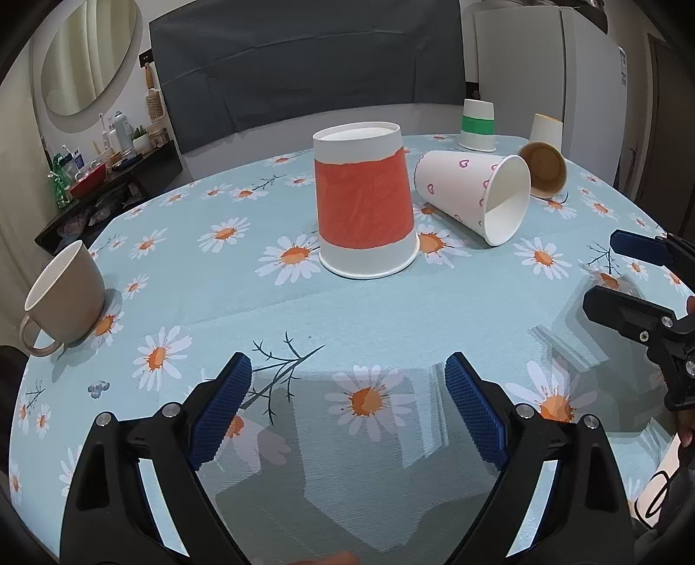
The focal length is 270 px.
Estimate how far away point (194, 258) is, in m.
0.227
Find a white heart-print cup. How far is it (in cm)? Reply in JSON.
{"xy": [476, 196], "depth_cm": 16.6}
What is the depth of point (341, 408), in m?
0.118
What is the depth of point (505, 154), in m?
0.374
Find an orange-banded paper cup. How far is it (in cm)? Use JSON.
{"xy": [364, 204], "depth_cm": 14.8}
